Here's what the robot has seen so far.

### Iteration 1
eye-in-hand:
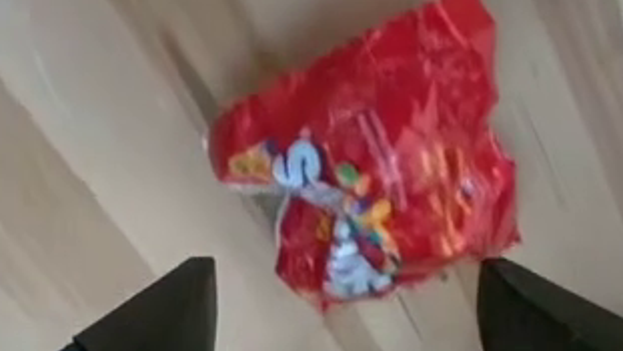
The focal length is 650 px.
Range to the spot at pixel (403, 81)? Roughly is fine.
13 cm
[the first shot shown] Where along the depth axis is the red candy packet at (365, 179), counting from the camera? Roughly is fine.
14 cm
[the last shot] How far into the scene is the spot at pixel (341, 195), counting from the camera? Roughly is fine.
14 cm

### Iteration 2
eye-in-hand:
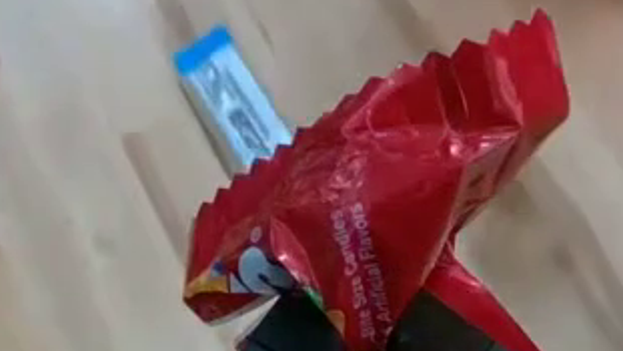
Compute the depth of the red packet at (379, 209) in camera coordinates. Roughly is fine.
8 cm
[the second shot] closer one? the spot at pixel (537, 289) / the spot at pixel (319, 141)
the spot at pixel (319, 141)
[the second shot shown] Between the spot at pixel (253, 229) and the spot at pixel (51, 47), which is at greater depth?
the spot at pixel (51, 47)
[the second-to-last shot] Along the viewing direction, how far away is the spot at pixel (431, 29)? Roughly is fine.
13 cm
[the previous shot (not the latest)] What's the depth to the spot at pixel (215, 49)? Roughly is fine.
15 cm
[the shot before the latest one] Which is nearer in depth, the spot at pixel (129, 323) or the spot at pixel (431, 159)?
the spot at pixel (129, 323)
